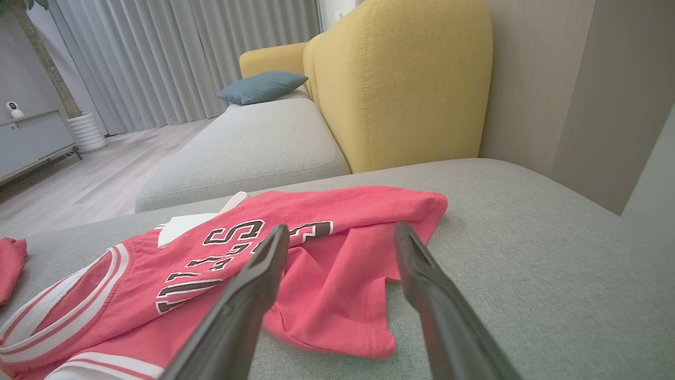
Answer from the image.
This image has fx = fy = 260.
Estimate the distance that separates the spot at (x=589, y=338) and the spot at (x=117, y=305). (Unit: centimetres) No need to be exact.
39cm.

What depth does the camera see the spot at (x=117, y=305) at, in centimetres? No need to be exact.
23cm.

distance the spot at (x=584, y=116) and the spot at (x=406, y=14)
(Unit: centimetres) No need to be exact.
36cm.

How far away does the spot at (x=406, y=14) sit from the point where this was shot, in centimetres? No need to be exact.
47cm.

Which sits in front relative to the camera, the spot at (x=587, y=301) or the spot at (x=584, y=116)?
The spot at (x=587, y=301).

